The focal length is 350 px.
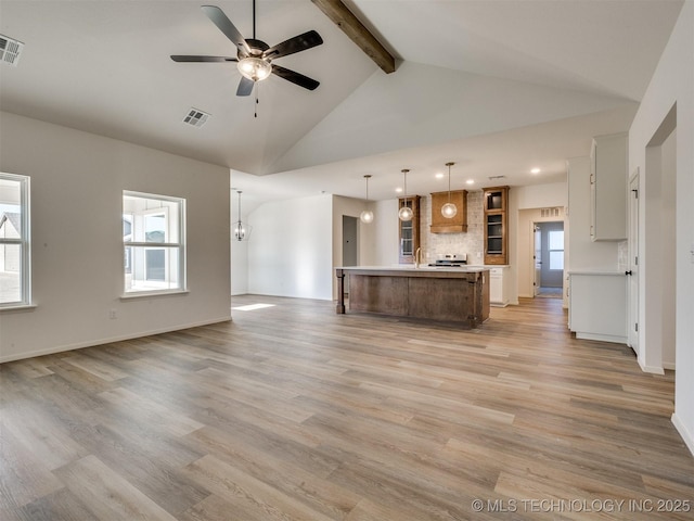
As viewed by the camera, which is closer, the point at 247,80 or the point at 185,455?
the point at 185,455

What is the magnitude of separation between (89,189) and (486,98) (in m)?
5.21

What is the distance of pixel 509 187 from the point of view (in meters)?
7.81

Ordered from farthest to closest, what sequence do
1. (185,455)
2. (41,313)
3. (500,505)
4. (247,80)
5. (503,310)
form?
(503,310) > (41,313) > (247,80) > (185,455) > (500,505)

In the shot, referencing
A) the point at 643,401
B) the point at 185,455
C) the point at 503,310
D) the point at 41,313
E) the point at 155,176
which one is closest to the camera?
the point at 185,455

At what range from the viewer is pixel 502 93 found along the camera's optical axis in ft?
13.7

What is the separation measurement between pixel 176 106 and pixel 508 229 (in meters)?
6.88

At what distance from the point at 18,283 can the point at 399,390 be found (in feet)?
14.7

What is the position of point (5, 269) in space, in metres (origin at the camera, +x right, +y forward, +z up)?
(-3.91, 3.95, -0.11)

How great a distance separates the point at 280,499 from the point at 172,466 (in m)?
0.70

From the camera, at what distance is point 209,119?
15.9ft

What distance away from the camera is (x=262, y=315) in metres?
6.72

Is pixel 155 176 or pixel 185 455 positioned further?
pixel 155 176

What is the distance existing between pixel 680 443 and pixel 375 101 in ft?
15.8

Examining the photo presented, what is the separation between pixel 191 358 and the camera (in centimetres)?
393

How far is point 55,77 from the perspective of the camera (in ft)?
11.8

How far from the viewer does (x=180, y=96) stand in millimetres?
4301

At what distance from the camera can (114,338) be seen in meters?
4.76

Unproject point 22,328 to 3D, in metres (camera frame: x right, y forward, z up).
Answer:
(-3.75, 3.98, -0.78)

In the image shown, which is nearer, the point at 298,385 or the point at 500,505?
the point at 500,505

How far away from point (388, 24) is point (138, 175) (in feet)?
12.9

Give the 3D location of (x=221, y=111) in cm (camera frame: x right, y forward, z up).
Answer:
(-172, 475, 205)

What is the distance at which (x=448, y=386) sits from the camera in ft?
9.87
